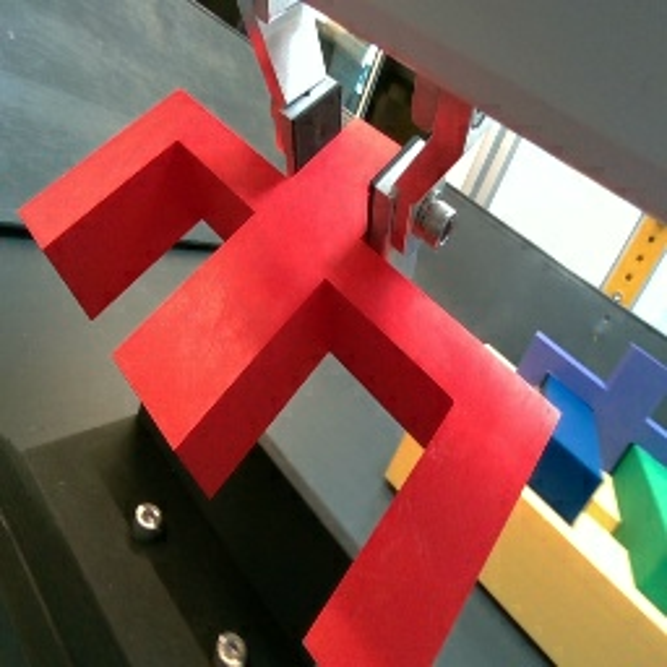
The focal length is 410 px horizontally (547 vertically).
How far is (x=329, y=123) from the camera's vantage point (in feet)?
0.462

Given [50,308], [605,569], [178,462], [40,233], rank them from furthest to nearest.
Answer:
[50,308]
[605,569]
[178,462]
[40,233]

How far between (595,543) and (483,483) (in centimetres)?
19.8

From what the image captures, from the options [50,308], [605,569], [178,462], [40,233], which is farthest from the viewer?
[50,308]

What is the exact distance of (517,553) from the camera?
0.760ft

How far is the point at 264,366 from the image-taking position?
10.8 centimetres

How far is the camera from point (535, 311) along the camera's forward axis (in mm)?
496

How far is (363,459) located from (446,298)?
310 millimetres

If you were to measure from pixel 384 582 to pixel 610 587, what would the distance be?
0.199m

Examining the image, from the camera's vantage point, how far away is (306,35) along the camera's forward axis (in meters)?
0.126

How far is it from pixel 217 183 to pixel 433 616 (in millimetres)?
112

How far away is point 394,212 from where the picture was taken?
11.4cm

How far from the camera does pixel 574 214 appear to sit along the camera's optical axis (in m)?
0.552

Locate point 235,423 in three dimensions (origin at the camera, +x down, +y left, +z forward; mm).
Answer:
(18, 24, 108)

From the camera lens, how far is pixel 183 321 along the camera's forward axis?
107 mm

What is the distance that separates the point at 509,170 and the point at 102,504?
0.601 metres

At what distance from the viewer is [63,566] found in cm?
13.7

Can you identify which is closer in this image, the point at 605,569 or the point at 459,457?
the point at 459,457

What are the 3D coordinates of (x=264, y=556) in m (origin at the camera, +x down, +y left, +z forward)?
(0.066, 0.024, 0.160)

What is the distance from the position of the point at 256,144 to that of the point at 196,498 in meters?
0.381

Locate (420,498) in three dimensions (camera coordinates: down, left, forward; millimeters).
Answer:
(27, -20, 87)

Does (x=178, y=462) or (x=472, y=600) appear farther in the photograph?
(x=472, y=600)

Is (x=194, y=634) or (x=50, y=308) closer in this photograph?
(x=194, y=634)
